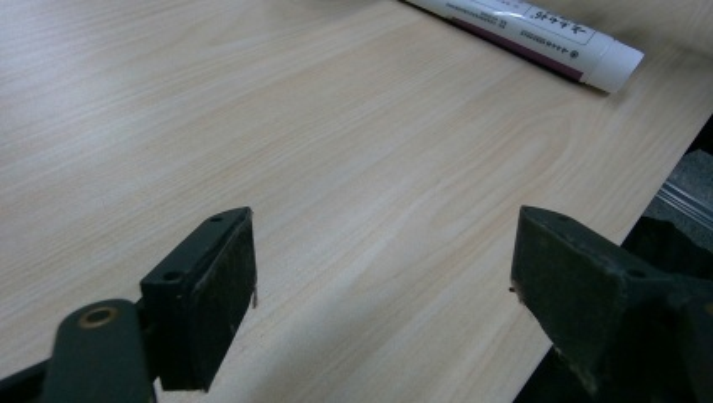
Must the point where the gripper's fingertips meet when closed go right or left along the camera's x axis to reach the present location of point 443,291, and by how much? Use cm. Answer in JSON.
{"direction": "right", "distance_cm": 2.6}

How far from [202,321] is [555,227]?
0.078 meters

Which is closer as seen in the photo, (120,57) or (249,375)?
(249,375)

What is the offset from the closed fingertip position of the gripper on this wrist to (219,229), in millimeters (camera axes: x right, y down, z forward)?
(-41, -1, -30)

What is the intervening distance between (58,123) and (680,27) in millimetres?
472

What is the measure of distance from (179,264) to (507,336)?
0.125m

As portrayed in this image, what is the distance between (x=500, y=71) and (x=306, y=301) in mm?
203

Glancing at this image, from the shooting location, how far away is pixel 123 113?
0.184m

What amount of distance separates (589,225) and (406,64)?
14.3cm

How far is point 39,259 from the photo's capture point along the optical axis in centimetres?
13.6

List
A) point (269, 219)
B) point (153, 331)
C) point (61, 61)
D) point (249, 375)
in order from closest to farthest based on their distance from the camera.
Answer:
point (153, 331), point (249, 375), point (269, 219), point (61, 61)

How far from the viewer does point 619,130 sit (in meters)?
0.226

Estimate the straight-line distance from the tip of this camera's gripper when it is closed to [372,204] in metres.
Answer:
0.057

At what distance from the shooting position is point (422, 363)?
0.132 meters

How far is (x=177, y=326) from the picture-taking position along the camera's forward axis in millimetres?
63

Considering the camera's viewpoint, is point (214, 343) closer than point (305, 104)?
Yes

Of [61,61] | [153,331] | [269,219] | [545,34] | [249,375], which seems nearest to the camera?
[153,331]

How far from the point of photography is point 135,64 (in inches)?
8.13

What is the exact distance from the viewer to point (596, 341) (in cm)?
6.9

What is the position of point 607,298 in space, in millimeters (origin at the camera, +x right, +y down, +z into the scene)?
(46, 18, 67)

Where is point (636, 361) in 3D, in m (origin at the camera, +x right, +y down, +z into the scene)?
(0.051, 0.029, 0.066)

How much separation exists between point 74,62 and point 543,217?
0.804 ft

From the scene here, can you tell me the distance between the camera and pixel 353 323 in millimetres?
138

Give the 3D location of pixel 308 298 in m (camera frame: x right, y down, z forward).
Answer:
(-0.019, 0.037, 0.141)

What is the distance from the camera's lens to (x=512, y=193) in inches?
7.27

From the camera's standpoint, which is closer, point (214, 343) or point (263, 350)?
point (214, 343)

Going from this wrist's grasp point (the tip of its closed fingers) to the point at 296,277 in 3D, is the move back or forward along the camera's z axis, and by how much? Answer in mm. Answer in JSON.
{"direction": "forward", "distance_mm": 32}
